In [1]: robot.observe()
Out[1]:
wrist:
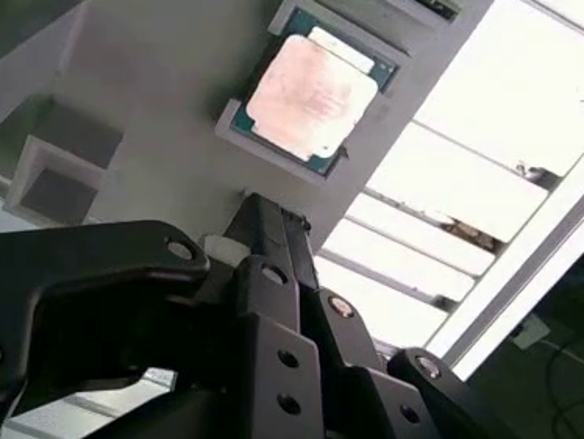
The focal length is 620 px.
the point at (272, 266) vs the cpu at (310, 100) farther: The cpu at (310, 100)
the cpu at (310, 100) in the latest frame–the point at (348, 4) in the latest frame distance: 4.0 cm
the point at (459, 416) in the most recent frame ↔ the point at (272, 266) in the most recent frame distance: 4.6 cm
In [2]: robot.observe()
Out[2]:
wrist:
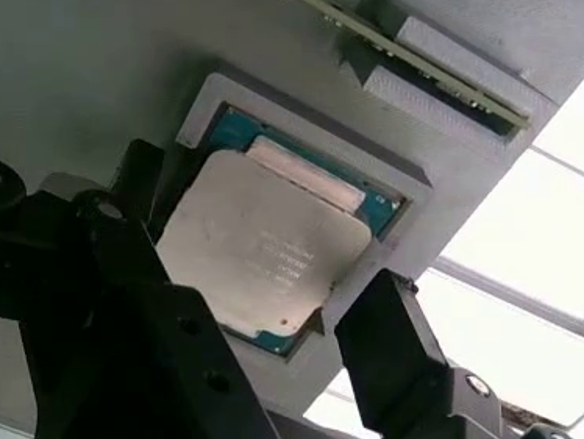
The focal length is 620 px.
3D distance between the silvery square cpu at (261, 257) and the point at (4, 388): 9.9 cm
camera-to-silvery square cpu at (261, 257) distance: 14.6 cm
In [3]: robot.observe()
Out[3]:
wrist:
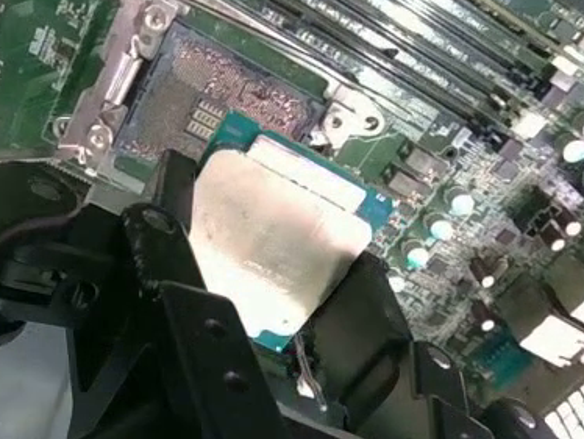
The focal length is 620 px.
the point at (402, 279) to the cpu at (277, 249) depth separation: 11.1 cm
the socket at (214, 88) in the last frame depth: 21.5 cm
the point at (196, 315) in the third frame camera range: 8.8 cm
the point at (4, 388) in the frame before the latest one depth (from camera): 18.1 cm
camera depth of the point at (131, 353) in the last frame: 9.1 cm
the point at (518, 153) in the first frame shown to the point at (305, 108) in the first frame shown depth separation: 3.9 cm
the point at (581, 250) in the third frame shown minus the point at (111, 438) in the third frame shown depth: 18.1 cm
